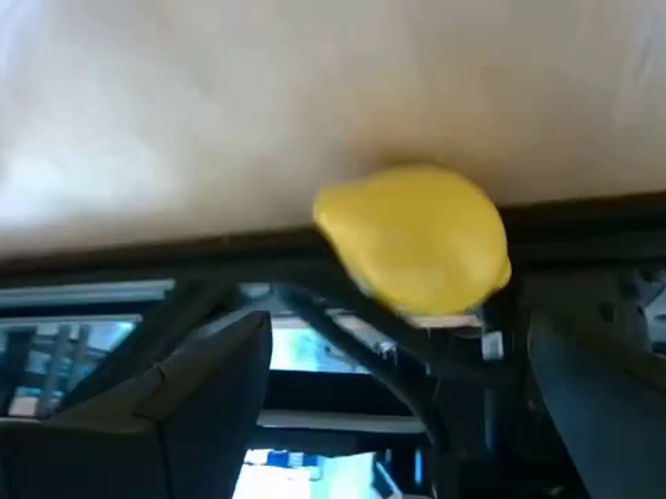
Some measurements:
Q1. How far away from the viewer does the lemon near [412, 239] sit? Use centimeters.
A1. Close to 12.2 cm.

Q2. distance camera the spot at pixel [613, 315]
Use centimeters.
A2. The depth is 12.0 cm.

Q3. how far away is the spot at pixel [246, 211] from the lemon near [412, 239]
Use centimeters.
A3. approx 7.9 cm

